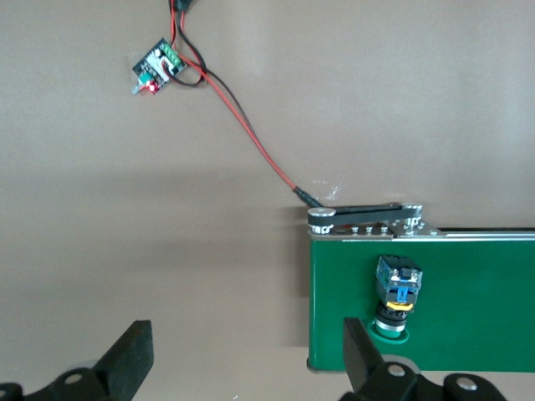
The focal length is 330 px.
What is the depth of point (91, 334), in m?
0.43
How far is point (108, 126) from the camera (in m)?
0.37
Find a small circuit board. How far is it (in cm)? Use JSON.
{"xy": [155, 70], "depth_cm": 34.8}
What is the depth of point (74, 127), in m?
0.37
